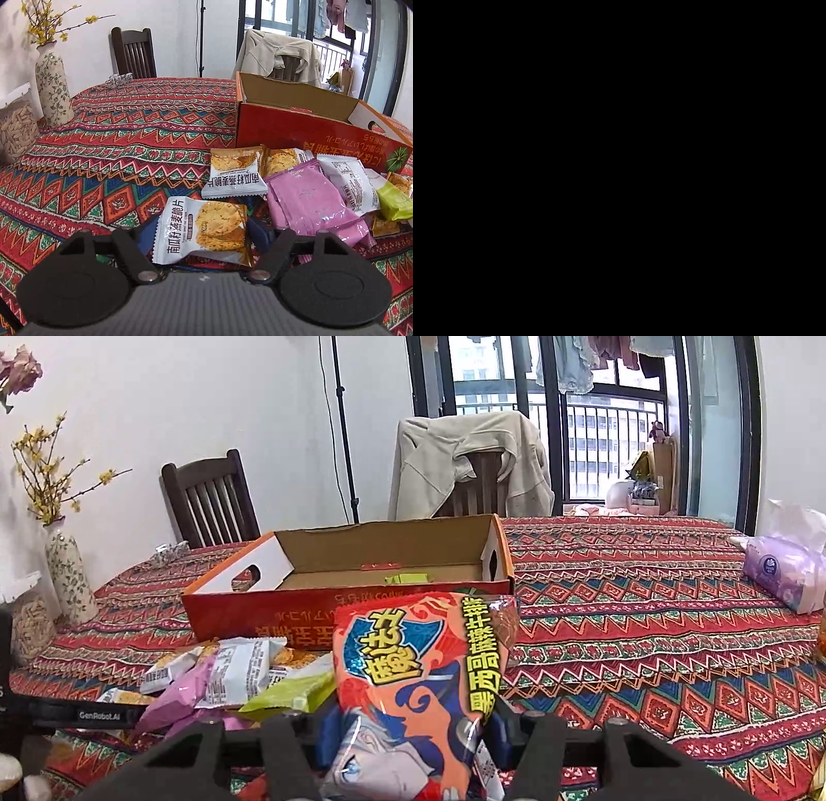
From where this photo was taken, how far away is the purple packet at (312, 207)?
13.4 cm

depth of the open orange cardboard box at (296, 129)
20.8 cm

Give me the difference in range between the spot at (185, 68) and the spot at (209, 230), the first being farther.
151.9 cm

